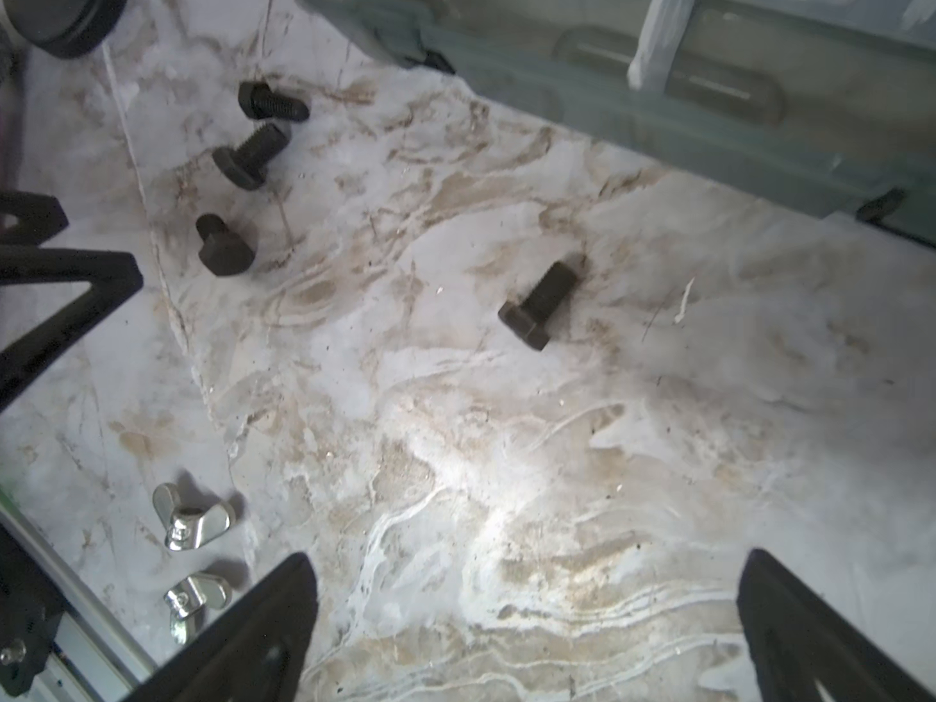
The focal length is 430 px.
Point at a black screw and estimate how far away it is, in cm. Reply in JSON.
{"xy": [527, 317], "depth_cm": 17.1}
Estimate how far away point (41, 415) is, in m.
0.29
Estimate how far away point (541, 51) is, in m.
0.19
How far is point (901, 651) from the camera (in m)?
0.15
